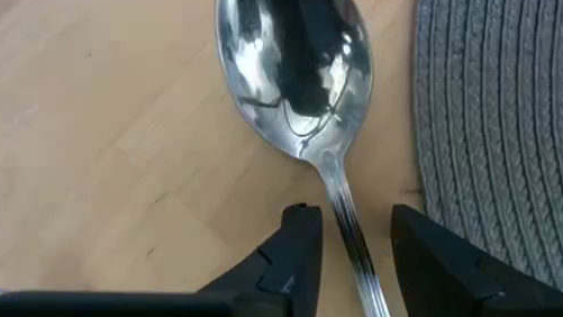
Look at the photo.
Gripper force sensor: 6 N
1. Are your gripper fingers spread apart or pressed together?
Spread apart
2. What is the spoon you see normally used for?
Eating or stirring food
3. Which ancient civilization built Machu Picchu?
The Inca
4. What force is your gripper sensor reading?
My gripper force sensor is reading 6 N.
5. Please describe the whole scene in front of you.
A shiny metal spoon lies on a light wooden surface, with its handle running between two black gripper fingers. On the right is part of a grey, ridged woven mat with a curved edge.
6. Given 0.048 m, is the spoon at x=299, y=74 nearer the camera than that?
no
